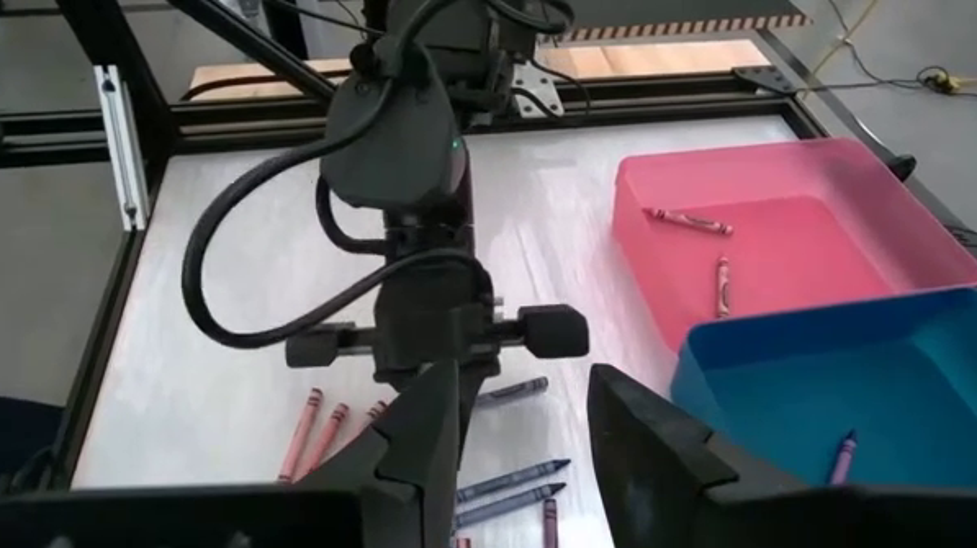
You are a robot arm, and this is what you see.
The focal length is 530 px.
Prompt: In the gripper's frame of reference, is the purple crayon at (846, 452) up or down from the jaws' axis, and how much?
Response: 188 millimeters down.

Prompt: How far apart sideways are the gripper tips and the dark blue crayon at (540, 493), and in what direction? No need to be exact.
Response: 34 millimeters to the right.

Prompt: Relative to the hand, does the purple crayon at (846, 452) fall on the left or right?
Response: Right.

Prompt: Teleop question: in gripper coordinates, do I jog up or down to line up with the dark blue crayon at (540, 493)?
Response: Down.

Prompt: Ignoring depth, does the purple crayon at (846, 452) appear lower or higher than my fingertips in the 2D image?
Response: Lower.

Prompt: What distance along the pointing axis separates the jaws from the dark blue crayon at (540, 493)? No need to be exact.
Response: 194 millimeters.

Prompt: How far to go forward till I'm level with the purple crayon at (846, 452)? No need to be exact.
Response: 226 millimeters.

